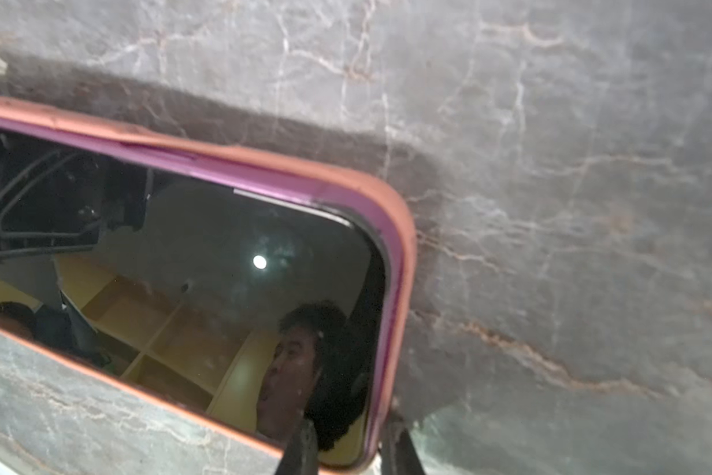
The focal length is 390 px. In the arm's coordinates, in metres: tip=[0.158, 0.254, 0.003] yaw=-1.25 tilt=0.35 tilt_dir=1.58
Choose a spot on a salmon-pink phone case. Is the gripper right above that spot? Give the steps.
Salmon-pink phone case: pixel (276, 176)
Spot straight below the gripper: (342, 440)
Error right in the picture ≈ -0.013 m
Error up in the picture ≈ 0.060 m
Picture right, in the arm's axes = (cos(yaw), sin(yaw)) = (cos(-1.25), sin(-1.25)) = (0.315, -0.949)
Picture up, in the arm's axes = (-sin(yaw), cos(yaw)) = (0.949, 0.315)
Move = error right × picture right + error up × picture up = -0.013 × (0.315, -0.949) + 0.060 × (0.949, 0.315) = (0.053, 0.031) m
Goal = tip + move = (0.158, 0.254) + (0.053, 0.031) = (0.211, 0.285) m
Length of the move = √(0.053² + 0.031²) = 0.061 m
Lined up (within 0.02 m)? 0.061 ≥ 0.02, so no
